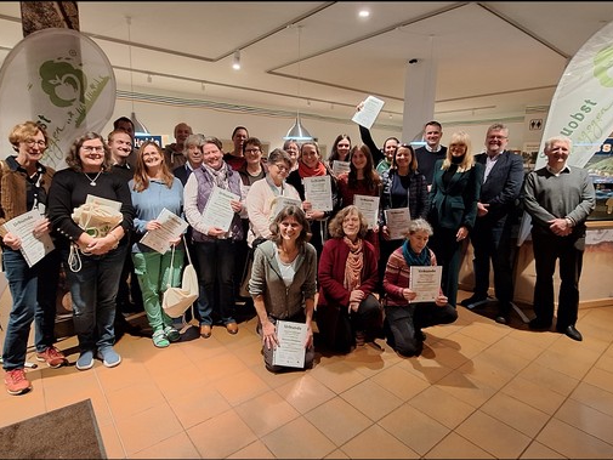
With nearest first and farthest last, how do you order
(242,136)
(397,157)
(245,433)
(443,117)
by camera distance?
(245,433) < (397,157) < (242,136) < (443,117)

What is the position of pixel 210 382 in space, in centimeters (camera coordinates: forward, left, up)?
(225, 61, -97)

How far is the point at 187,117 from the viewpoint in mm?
8673

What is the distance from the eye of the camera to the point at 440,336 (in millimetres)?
2909

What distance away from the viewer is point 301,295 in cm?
248

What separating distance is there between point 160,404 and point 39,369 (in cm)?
102

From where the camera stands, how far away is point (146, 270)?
2.62 metres

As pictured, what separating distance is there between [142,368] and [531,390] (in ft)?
8.30

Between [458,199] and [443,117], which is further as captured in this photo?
[443,117]

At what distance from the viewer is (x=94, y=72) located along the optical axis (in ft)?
7.85

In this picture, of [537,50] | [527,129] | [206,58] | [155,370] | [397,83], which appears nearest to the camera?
[155,370]

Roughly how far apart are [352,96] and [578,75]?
6595 mm

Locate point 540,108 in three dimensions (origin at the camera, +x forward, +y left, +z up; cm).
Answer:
(858, -575, 298)

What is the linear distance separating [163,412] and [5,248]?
1.29 meters

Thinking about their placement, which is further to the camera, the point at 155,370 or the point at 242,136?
the point at 242,136

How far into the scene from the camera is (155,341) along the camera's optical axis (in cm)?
272

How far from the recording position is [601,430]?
1.83 m

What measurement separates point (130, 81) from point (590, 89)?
758 cm

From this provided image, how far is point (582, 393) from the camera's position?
85.1 inches

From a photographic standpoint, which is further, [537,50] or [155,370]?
[537,50]

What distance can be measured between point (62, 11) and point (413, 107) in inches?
171

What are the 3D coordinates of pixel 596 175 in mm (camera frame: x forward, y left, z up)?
(5012, -4175, 786)

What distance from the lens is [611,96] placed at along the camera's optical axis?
1999 mm
